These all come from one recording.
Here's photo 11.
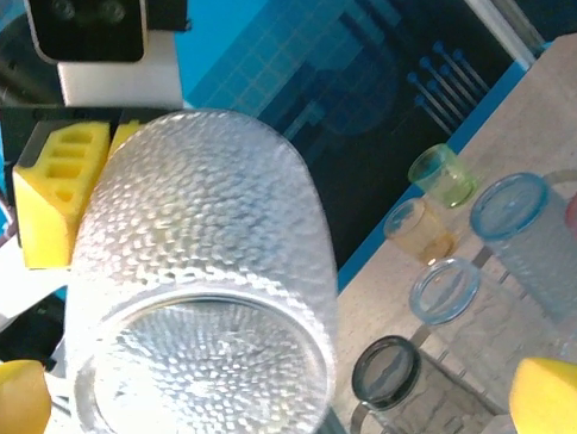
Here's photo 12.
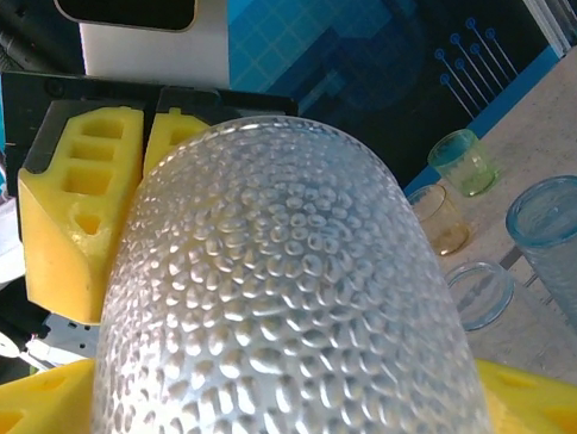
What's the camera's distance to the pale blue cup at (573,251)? Estimated at 32.2 cm.
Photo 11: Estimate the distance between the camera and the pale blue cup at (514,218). Around 36.1 cm.
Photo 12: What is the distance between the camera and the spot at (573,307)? The spot at (573,307) sits about 36.2 cm away.
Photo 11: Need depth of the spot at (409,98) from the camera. 85.6 cm.
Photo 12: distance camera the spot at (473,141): Around 64.9 cm.
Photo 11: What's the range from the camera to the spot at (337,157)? 84.4 cm, roughly.
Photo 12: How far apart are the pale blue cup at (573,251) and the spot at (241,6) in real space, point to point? My estimate is 57.7 cm.
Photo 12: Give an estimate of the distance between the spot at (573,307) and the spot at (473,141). They're about 33.7 cm apart.
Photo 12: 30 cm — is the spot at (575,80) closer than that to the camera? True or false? False
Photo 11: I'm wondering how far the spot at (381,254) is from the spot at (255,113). Roughly 31.9 cm in a straight line.
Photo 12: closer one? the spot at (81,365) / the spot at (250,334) I'd say the spot at (250,334).
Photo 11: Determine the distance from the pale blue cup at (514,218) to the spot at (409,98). 54.4 cm or so.
